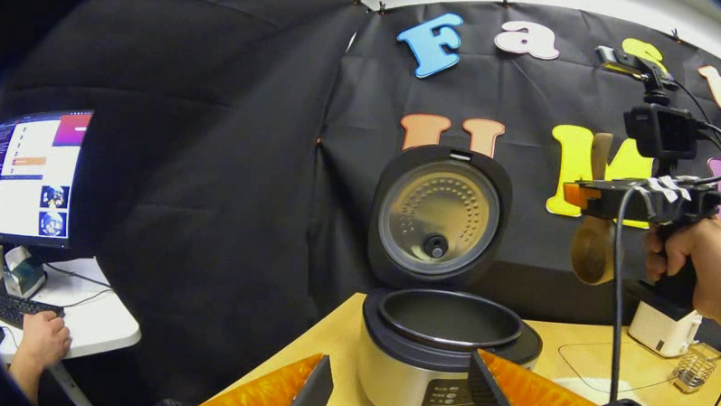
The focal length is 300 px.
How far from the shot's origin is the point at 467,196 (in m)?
0.39

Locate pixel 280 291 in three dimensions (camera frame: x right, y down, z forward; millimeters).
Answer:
(-258, 304, 836)

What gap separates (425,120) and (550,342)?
2.494ft

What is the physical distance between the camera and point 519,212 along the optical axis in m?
0.65

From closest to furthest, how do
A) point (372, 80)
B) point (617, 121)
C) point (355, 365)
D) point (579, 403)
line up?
1. point (579, 403)
2. point (355, 365)
3. point (617, 121)
4. point (372, 80)

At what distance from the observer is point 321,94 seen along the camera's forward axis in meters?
0.92

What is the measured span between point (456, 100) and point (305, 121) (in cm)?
47.5

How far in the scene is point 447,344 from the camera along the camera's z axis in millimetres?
223

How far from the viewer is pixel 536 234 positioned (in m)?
0.61

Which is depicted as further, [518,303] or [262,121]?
[262,121]

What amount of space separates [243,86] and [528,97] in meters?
0.82

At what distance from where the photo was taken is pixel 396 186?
37.9cm

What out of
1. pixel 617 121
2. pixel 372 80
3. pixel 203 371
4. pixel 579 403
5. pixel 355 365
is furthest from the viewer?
pixel 372 80

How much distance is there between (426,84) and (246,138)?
1.921 feet

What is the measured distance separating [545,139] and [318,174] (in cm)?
68.0

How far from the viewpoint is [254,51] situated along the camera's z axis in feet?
2.42

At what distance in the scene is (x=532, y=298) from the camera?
0.61 m

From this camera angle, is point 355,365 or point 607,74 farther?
point 607,74

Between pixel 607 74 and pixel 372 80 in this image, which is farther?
pixel 372 80

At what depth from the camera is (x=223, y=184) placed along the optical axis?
2.444ft

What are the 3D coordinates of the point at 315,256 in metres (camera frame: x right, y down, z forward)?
(-0.146, 0.187, 0.882)

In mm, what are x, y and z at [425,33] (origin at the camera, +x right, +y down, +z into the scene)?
(201, -726, 873)

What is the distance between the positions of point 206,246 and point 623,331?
1191 millimetres
